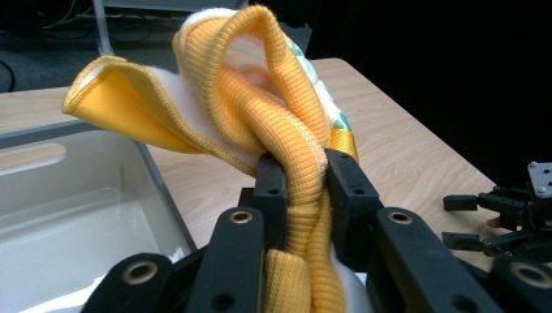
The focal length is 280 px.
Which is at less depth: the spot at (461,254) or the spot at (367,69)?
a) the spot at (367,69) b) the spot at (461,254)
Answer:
b)
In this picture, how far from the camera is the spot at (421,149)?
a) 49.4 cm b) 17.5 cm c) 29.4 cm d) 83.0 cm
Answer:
a)
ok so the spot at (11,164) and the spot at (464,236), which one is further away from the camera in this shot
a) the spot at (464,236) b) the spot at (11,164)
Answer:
a)
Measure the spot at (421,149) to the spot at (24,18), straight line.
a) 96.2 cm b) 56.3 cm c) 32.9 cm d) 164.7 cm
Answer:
d)
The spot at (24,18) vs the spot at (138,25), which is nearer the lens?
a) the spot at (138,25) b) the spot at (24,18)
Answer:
b)
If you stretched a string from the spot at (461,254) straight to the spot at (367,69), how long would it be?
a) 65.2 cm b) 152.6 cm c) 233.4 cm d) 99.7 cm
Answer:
d)
